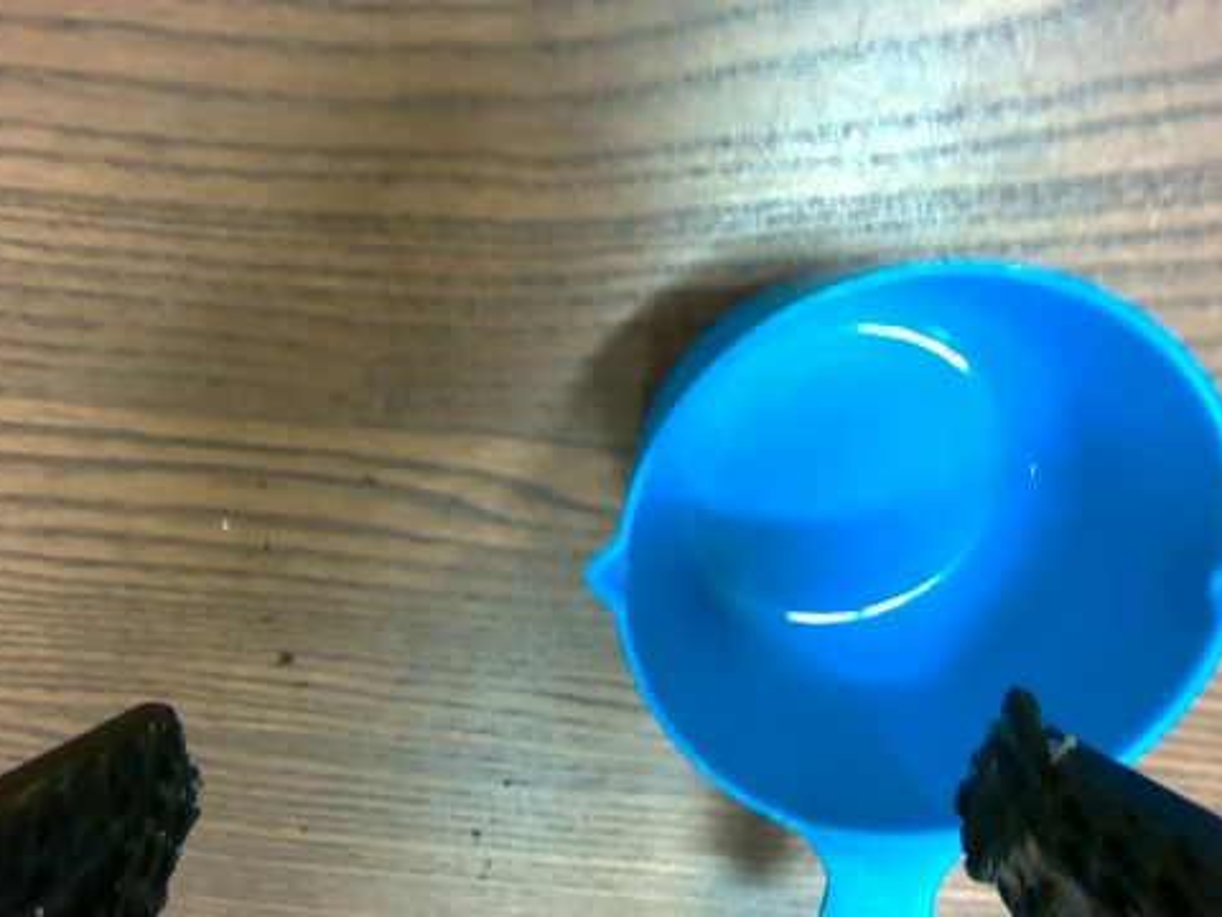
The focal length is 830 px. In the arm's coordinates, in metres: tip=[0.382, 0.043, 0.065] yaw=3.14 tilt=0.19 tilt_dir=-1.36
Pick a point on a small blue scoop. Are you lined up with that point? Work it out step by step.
Small blue scoop: at (940, 510)
Going straight down, the gripper lands at: (607, 531)
Gap right in the image ≈ 0.065 m
Gap up in the image ≈ 0.007 m
Image right, in the arm's axes = (cos(yaw), sin(yaw)) = (cos(3.14), sin(3.14)) = (-1.000, 0.002)
Image up, in the arm's axes = (-sin(yaw), cos(yaw)) = (-0.002, -1.000)
Move = gap right · image right + gap up · image up = 0.065 · (-1.000, 0.002) + 0.007 · (-0.002, -1.000) = (-0.065, -0.007) m
Goal = tip + move = (0.382, 0.043) + (-0.065, -0.007) = (0.317, 0.036) m
Length of the move = √((-0.065)² + (-0.007)²) = 0.065 m
Lined up (within 0.02 m)? 0.065 ≥ 0.02, so no
